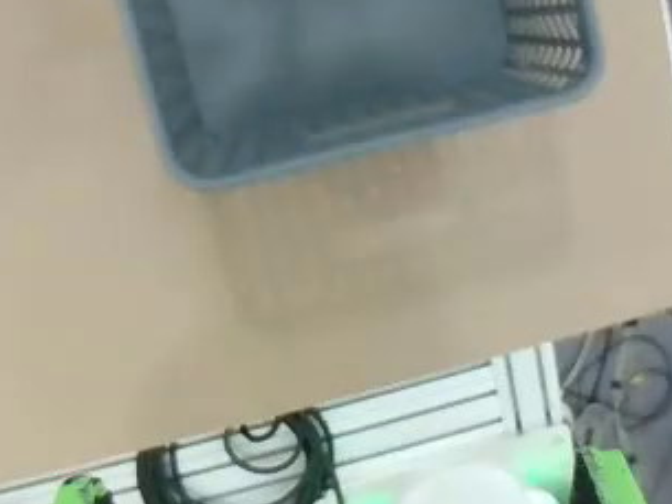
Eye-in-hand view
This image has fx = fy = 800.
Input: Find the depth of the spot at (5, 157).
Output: Roughly 48.4 cm from the viewpoint.
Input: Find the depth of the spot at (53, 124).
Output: Roughly 48.2 cm from the viewpoint.
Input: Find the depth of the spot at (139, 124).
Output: Roughly 48.7 cm from the viewpoint.
